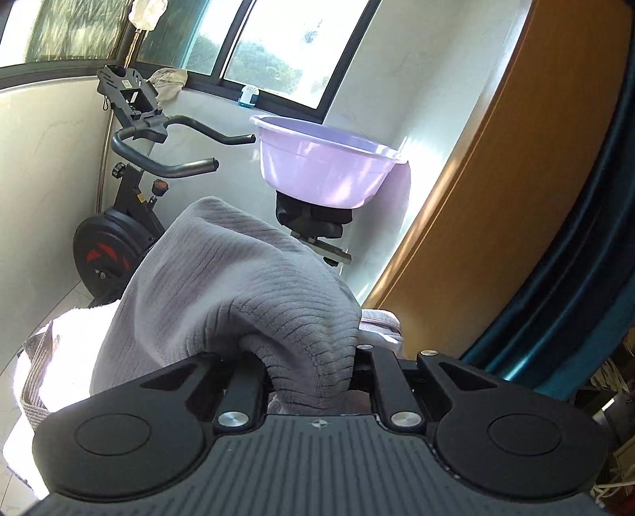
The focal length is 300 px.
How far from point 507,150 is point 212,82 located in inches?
43.01

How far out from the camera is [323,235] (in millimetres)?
803

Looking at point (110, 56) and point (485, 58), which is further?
point (110, 56)

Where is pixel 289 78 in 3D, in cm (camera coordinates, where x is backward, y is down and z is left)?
(-100.7, -70.3, 9.5)

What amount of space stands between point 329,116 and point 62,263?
123.9 cm

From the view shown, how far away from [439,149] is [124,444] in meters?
0.677

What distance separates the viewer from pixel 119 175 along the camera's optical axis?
763mm

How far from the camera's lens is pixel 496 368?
614 millimetres

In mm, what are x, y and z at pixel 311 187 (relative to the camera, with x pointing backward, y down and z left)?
(-699, -169, 5)

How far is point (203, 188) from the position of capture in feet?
3.658

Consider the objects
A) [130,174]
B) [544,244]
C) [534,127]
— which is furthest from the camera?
[130,174]

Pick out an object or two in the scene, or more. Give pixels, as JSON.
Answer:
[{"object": "grey ribbed garment", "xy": [238, 286]}]

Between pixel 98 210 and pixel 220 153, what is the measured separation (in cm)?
63.3

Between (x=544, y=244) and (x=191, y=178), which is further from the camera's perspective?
(x=191, y=178)

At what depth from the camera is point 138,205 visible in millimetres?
814

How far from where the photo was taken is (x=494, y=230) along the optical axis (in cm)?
49.4

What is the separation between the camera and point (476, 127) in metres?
0.422

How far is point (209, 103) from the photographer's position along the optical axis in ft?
3.228
